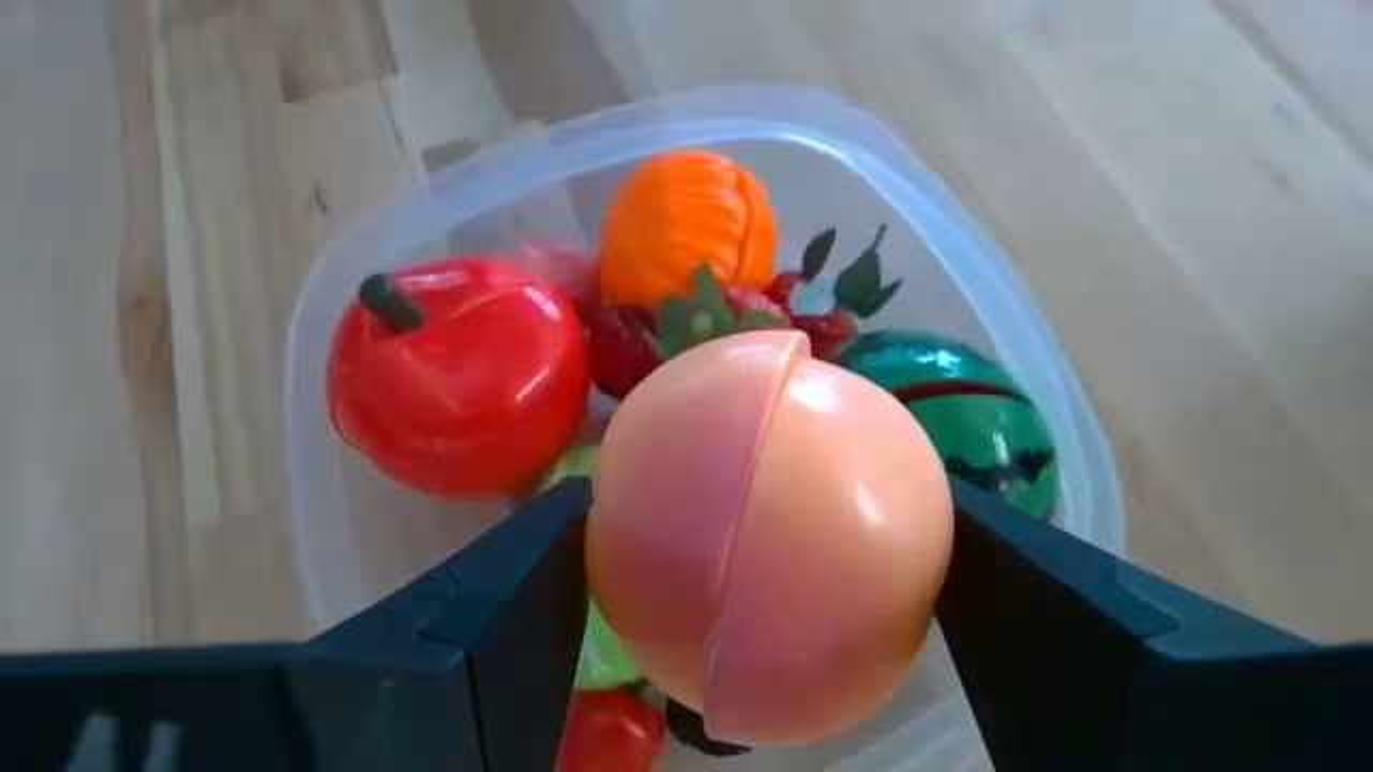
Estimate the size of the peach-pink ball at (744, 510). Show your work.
Real size ≈ 5.1 cm
Edges: (629, 395), (907, 673)
Apparent size = sqrt((907 - 629)^2 + (673 - 395)^2) = 393 px
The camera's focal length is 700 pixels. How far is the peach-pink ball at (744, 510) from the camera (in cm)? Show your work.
Depth = focal length * real size / apparent size = 700 * 5.1 / 393 = 9.1 cm
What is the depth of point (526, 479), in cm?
15.8
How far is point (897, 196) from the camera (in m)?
0.237
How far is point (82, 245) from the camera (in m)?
0.227
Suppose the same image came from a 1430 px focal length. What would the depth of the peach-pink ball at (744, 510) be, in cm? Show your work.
Depth = focal length * real size / apparent size = 1430 * 5.1 / 393 = 18.6 cm
